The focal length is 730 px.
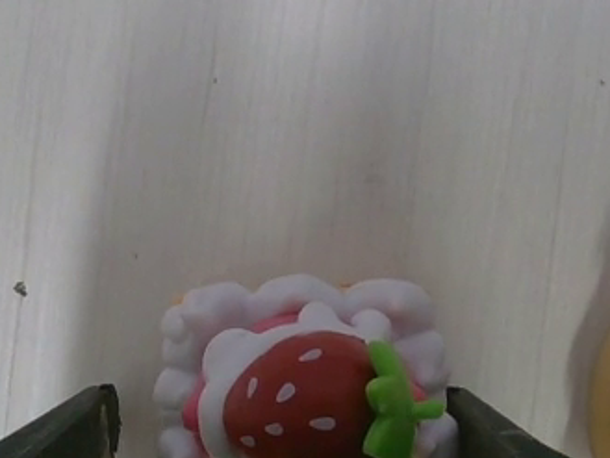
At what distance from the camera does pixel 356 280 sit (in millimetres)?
155

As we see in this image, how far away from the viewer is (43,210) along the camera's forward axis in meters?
0.155

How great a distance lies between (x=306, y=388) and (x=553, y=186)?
7.6 cm

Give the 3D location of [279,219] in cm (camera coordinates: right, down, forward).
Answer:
(-0.5, -0.2, 15.6)

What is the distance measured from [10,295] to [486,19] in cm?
11.7

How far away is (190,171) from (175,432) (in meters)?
0.055

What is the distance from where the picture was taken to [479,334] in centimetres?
15.4

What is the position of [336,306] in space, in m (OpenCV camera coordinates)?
(0.006, 0.015, 0.135)

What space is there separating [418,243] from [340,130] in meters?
0.029

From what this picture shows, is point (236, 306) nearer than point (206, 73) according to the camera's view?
Yes

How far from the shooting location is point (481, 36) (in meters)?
0.160

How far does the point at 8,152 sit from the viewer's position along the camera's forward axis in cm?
15.7

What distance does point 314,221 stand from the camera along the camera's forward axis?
156mm

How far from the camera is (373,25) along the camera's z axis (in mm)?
160

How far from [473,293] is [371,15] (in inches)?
2.48

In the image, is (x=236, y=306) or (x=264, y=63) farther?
(x=264, y=63)

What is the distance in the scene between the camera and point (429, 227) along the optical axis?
0.511 feet

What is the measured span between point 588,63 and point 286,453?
10.6 centimetres

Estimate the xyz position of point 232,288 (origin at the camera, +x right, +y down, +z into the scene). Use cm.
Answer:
(-1.4, 1.2, 14.0)

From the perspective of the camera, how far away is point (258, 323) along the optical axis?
134 mm
